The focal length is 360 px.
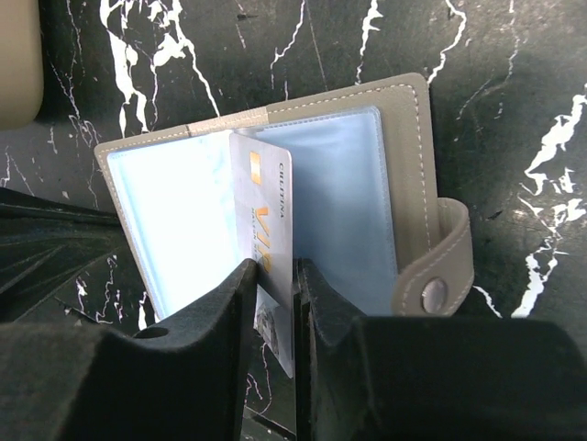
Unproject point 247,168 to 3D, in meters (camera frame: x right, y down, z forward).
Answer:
(-0.017, -0.020, 0.130)

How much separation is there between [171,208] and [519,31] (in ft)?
0.478

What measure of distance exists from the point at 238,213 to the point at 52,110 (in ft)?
0.491

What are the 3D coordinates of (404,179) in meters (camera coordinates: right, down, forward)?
(0.037, -0.015, 0.121)

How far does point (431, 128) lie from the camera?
4.67 inches

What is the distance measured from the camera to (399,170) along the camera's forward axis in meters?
0.120

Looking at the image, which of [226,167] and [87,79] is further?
[87,79]

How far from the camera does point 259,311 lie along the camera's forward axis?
14.4 cm

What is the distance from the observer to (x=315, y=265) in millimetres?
132

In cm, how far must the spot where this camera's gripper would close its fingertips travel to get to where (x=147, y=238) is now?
7.4

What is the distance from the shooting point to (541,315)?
0.121 metres

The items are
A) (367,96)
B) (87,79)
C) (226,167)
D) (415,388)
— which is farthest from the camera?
(87,79)

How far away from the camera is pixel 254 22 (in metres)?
0.135

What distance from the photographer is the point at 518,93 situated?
10.5cm

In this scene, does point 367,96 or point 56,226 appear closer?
point 367,96

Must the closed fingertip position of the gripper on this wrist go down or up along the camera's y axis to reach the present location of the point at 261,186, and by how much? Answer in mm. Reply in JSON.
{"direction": "up", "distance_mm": 29}

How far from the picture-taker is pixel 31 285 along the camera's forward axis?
0.181 meters

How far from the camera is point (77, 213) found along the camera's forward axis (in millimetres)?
183

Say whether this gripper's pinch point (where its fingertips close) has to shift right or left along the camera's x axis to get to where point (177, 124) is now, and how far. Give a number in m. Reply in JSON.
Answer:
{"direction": "left", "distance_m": 0.047}

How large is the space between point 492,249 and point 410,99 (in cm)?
5.8

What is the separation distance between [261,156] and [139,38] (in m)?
0.097

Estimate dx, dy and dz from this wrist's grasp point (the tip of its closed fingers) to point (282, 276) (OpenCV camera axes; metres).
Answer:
(0.004, 0.001, -0.028)

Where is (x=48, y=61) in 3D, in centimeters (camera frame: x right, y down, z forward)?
(-13.6, -9.0, 19.7)

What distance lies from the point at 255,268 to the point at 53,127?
167 millimetres

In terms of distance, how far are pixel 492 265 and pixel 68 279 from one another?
0.658 feet

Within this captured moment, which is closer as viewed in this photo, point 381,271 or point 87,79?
point 381,271

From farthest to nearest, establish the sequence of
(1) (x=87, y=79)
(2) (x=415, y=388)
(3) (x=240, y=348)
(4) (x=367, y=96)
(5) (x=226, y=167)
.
(1) (x=87, y=79)
(5) (x=226, y=167)
(4) (x=367, y=96)
(3) (x=240, y=348)
(2) (x=415, y=388)
